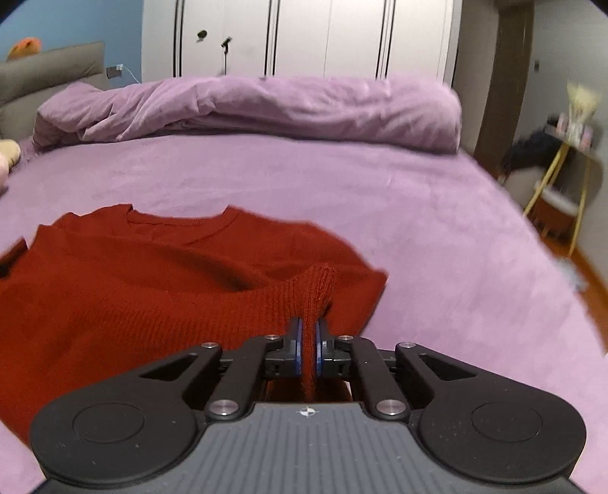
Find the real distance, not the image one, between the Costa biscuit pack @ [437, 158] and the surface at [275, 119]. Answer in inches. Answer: Not in frame.
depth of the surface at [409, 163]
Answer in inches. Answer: 22.8 in.
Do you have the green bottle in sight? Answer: No.
